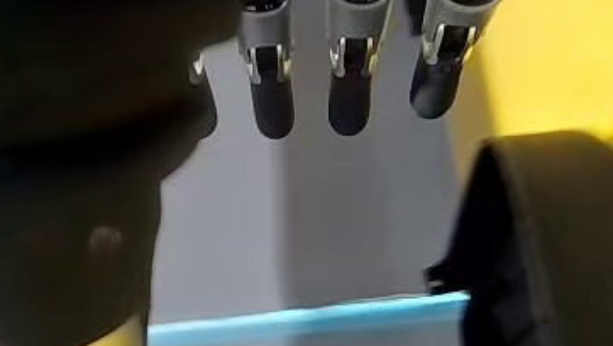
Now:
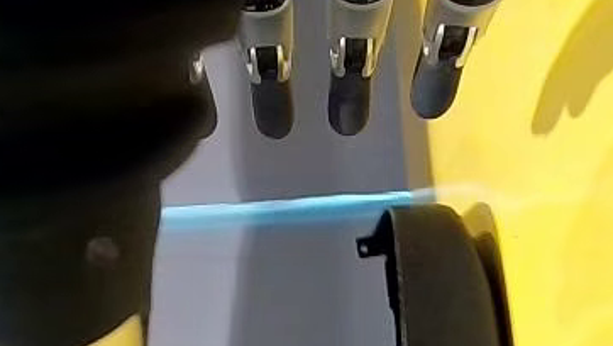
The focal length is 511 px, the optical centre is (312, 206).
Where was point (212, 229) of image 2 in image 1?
[248, 339]
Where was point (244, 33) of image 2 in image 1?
on the gripper
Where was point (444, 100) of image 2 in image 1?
on the gripper
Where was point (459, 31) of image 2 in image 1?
on the gripper
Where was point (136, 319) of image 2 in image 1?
on the gripper
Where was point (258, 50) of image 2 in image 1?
on the gripper
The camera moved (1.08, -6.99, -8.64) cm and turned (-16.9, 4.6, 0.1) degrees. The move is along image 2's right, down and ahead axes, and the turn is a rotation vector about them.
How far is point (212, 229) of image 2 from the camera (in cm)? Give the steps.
In image 1: (248, 339)
Lens distortion: small
Corrected for the turn = (248, 339) rotated by (16.9, -4.6, -0.1) degrees = (208, 186)
Disparity in y = 186 - 229 = -43 px
Pixels from centre = 186 - 206 = -20 px
Depth = (focal length * move down - pixels from centre * move ahead) / disparity = (511 * (-6.99) - (-20) * (-8.64)) / (-43) = (-3571.89 - 172.8) / (-43) = -3744.69 / (-43) = 87.1 cm
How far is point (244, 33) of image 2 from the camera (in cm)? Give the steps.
In image 1: it moves with the camera, so can't triangulate
Estimated depth ~ 13.4 cm
